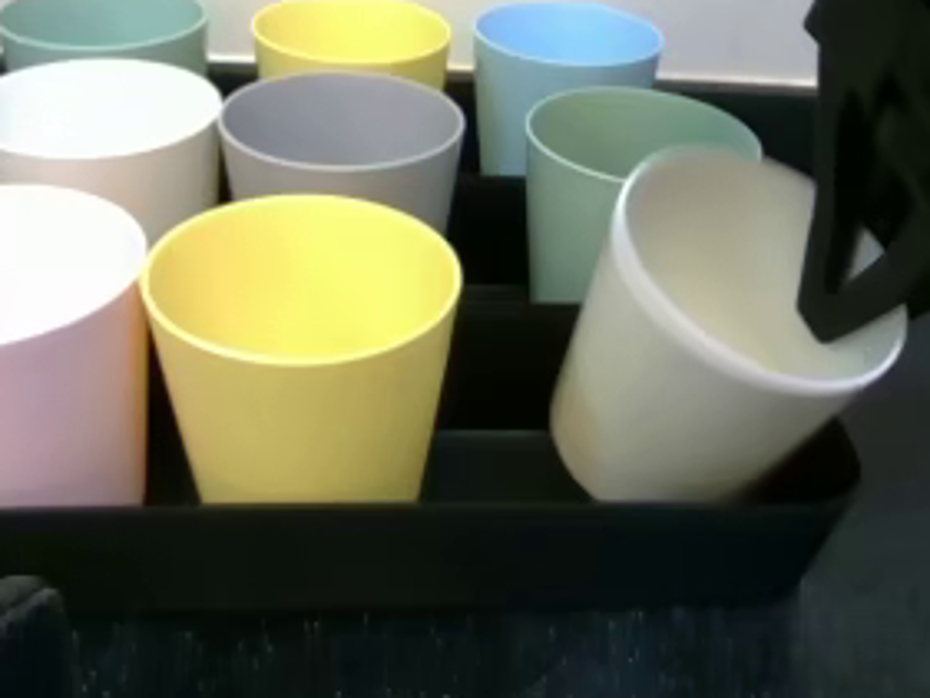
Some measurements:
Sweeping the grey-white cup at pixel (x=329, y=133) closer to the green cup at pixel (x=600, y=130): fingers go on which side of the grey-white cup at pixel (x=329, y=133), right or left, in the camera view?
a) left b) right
a
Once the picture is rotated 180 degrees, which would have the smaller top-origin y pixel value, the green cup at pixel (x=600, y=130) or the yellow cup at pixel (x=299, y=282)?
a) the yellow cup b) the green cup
a
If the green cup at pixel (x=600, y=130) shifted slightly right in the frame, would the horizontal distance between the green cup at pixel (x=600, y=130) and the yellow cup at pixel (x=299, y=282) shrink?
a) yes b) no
b
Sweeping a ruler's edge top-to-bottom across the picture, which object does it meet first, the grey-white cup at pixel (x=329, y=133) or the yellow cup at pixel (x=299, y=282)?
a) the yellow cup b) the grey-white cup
b
